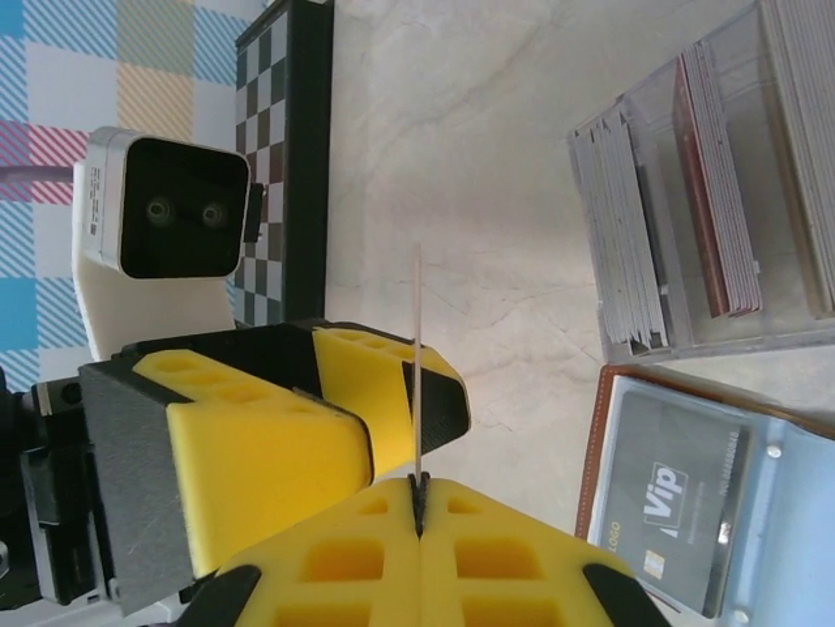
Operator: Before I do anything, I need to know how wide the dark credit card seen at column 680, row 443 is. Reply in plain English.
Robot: Side to side, the width of the dark credit card seen at column 680, row 443 is about 2.3 inches.
